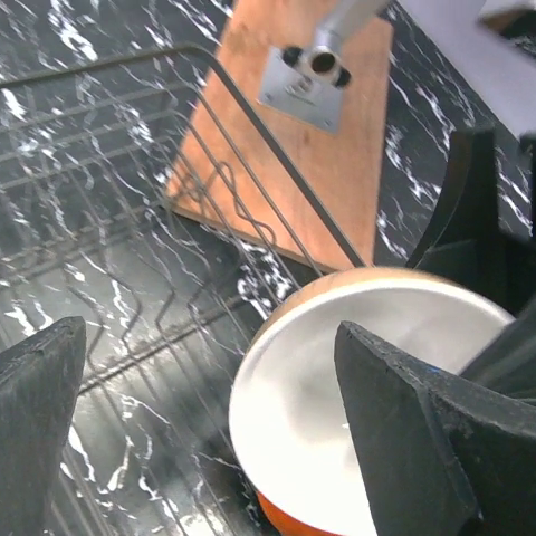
Please estimate how far the tan bowl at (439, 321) lies ahead of the gripper tips along its pointing axis. Answer in mm. -> 14 mm.
Determine the left-right offset of the dish rack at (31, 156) from the fingertips. Answer in mm. -> Left: 164 mm.
Looking down the gripper's axis, how far ahead of the tips is the dish rack, in mm? -> 276 mm.
how much distance between gripper fingers and the brown wooden board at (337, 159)
Answer in mm. -> 442 mm.
